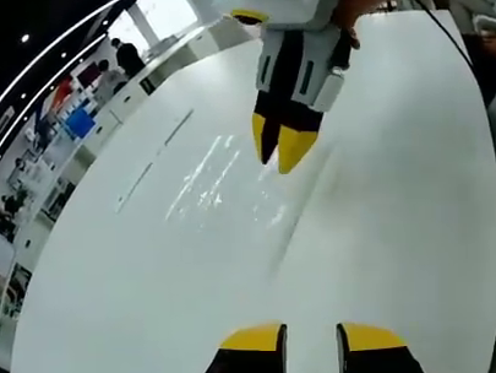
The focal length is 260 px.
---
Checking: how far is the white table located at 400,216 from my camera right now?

Maybe 19.0 cm.

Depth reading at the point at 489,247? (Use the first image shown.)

12.8 cm from the camera.

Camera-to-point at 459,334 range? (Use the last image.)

Its depth is about 10.8 cm.

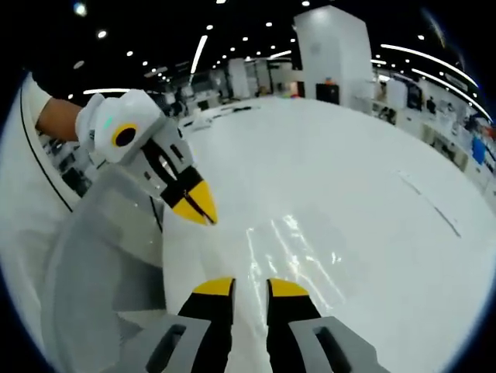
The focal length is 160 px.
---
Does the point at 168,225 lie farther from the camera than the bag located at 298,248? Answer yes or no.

yes

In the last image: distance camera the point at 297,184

31.5 cm from the camera.

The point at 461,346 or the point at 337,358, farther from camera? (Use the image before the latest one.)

Farther: the point at 337,358

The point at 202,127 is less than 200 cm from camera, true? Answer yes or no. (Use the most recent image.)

yes

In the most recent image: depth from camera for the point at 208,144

The depth is 52.6 cm.

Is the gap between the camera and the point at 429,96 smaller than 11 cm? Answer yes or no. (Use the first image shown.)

no

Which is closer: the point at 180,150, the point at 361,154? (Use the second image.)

Pretty sure it's the point at 180,150.

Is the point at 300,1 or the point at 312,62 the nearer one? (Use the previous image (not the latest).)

Looks like the point at 300,1.

